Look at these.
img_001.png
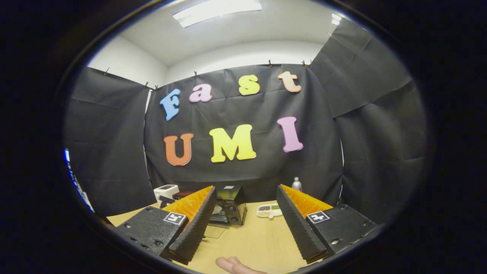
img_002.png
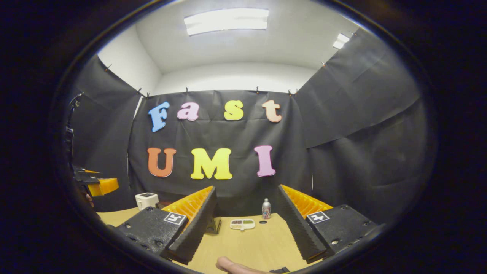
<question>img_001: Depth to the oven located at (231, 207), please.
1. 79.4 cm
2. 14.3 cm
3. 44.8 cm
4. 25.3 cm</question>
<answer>3</answer>
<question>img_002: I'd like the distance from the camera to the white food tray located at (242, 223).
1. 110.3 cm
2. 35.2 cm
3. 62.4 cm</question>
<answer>3</answer>
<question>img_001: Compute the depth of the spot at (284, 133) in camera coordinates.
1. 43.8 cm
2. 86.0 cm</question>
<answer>2</answer>
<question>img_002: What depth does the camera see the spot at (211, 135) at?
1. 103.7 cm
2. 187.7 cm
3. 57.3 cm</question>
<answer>1</answer>
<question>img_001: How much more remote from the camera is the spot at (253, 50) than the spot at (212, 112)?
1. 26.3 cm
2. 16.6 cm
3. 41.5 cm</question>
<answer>3</answer>
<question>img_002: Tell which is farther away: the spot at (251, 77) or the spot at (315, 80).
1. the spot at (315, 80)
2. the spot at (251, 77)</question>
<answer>2</answer>
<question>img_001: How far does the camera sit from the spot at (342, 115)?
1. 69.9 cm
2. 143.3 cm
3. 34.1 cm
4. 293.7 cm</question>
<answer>1</answer>
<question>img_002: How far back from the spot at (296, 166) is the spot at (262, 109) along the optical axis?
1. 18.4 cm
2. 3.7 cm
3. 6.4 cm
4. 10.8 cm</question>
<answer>1</answer>
